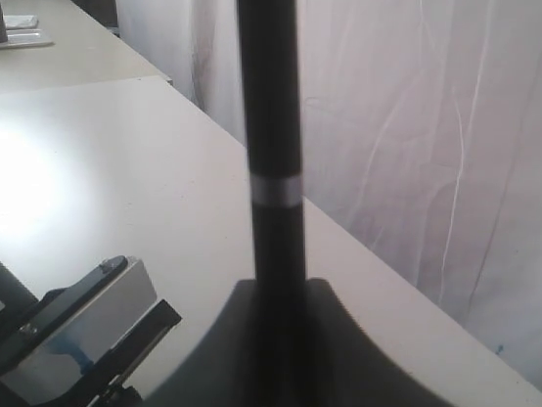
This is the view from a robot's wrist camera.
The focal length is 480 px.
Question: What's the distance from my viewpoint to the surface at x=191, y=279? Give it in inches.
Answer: approx. 18.1 inches

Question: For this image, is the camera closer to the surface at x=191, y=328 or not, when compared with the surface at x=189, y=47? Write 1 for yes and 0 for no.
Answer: 1

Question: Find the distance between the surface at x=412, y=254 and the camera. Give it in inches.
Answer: approx. 23.1 inches

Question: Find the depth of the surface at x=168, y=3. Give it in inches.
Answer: approx. 48.7 inches

